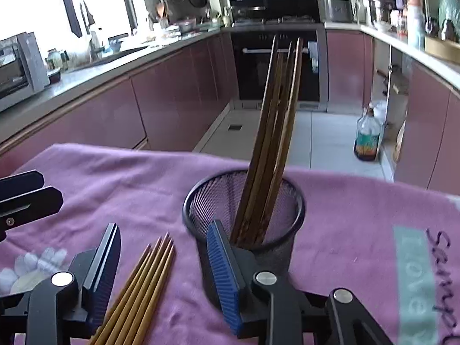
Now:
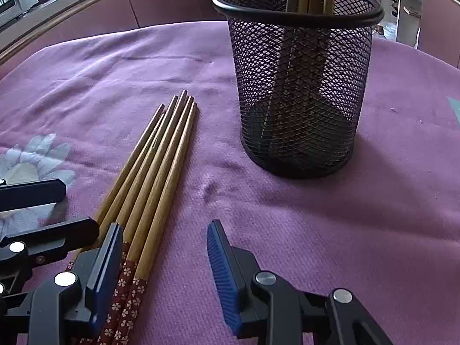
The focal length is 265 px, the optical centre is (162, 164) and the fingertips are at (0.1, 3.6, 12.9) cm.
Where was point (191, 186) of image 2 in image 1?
[163, 314]
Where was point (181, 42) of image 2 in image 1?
[170, 176]
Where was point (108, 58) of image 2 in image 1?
[110, 181]
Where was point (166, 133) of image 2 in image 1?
[151, 269]
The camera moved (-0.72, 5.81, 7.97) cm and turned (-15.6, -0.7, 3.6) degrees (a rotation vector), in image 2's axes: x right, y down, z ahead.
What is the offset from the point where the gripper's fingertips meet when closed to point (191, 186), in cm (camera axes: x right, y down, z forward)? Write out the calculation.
Match in image 1: (163, 314)
Lens distortion: too large to triangulate
Depth: about 15.6 cm
Right of the camera = (x - centre x) * depth / focal length = (191 - 162) * 15.6 / 265 = 1.7 cm
Down from the camera = (y - centre y) * depth / focal length = (186 - 164) * 15.6 / 265 = 1.3 cm
Offset = (right, down, depth) - fingertips = (1.7, 1.3, 15.6) - (0.1, 3.6, 12.9) = (1.6, -2.3, 2.7) cm
Would closing now pinch that exact spot? no
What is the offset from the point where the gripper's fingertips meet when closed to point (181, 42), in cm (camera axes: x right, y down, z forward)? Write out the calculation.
Match in image 1: (170, 176)
Lens distortion: too large to triangulate
Depth: about 29.0 cm
Right of the camera: about 2.2 cm
Down from the camera: about -14.4 cm
Offset = (right, down, depth) - fingertips = (2.2, -14.4, 29.0) - (0.1, 3.6, 12.9) = (2.1, -18.0, 16.1) cm
Would closing now pinch that exact spot? no
